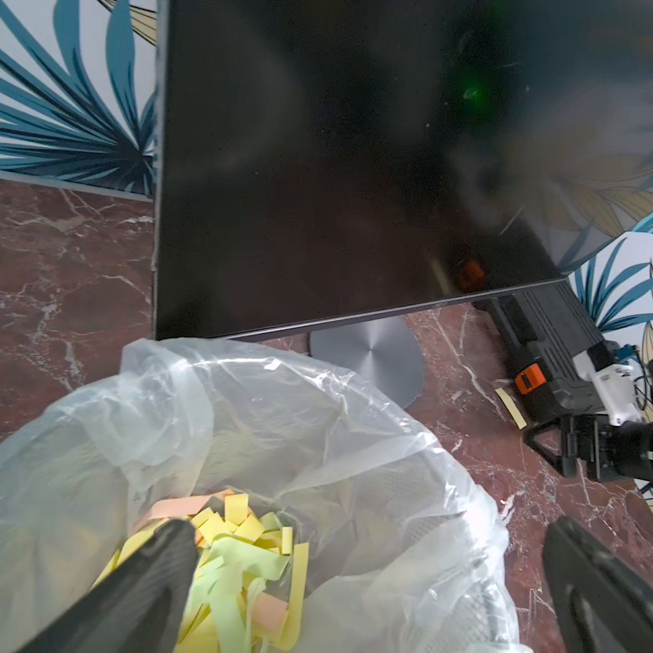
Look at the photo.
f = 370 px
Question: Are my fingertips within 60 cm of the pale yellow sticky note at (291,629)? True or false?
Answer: true

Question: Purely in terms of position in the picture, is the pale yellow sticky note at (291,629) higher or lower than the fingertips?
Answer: lower

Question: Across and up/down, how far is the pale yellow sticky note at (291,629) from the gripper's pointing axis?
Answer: 5.9 cm left and 23.4 cm down

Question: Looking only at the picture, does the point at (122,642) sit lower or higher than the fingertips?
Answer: lower

